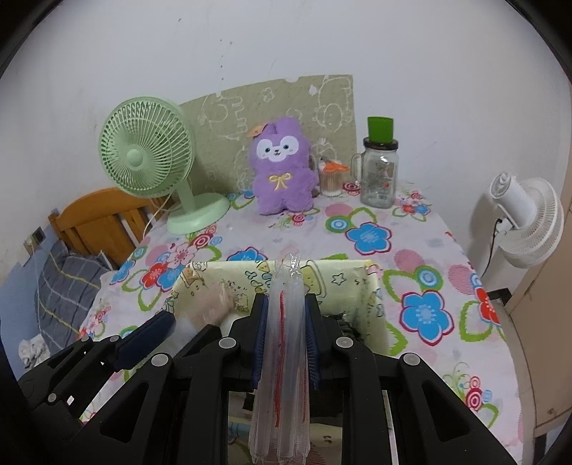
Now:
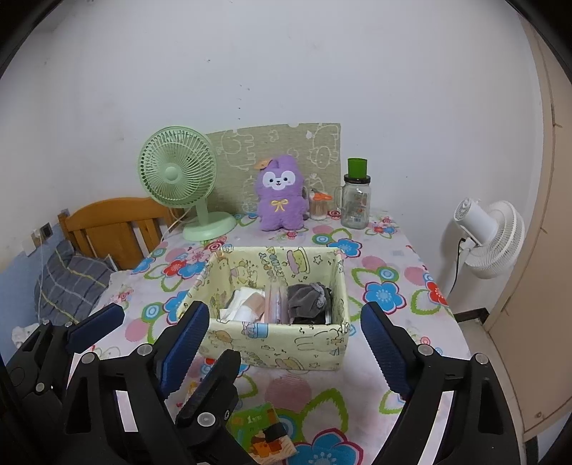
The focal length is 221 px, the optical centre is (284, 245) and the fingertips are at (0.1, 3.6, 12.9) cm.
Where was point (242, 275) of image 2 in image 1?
[226, 300]
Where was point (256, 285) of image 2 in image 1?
[248, 309]
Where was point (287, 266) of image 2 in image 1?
[290, 288]
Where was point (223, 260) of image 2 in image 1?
[197, 282]
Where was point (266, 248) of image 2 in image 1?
[255, 264]
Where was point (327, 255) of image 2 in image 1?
[354, 272]
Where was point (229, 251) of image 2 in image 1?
[202, 269]
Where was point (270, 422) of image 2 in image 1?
out of view
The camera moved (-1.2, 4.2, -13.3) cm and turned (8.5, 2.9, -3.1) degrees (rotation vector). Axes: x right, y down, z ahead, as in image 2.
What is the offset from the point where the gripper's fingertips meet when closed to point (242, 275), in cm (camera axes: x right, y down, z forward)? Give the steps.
Match in image 1: (226, 300)
Lens distortion: small
Without the rotation = (226, 300) rotated by (-8.5, -2.9, 3.1) degrees = (207, 334)
Shift in y = 334 - 275 = 59 px
Pixels from centre = 334 - 245 = 89 px
Depth = (focal length * move down - pixels from centre * move ahead) / shift = (221 * 4.2 - 89 * (-13.3)) / 59 = (928.2 - (-1183.7)) / 59 = 2111.9 / 59 = 35.8 cm
Right of the camera ≈ -6.9 cm
Down from the camera ≈ 5.1 cm
From the fingertips = (right, down, depth) - fingertips = (-6.9, 5.1, 35.8) - (0.1, 3.6, 12.9) = (-7.0, 1.5, 22.9) cm
Between the fingers? no
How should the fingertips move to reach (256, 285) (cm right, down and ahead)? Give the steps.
Match in image 1: (248, 309)
Lens distortion: small
Without the rotation = (248, 309) rotated by (-8.5, -2.9, 3.1) degrees = (229, 345)
Shift in y = 345 - 285 = 60 px
Pixels from centre = 345 - 245 = 100 px
Depth = (focal length * move down - pixels from centre * move ahead) / shift = (221 * 4.2 - 100 * (-13.3)) / 60 = (928.2 - (-1330)) / 60 = 2258.2 / 60 = 37.6 cm
Right of the camera = (x - centre x) * depth / focal length = (256 - 284) * 37.6 / 221 = -4.8 cm
Down from the camera = (y - centre y) * depth / focal length = (285 - 245) * 37.6 / 221 = 6.8 cm
From the fingertips = (right, down, depth) - fingertips = (-4.8, 6.8, 37.6) - (0.1, 3.6, 12.9) = (-4.9, 3.2, 24.7) cm
Between the fingers? no
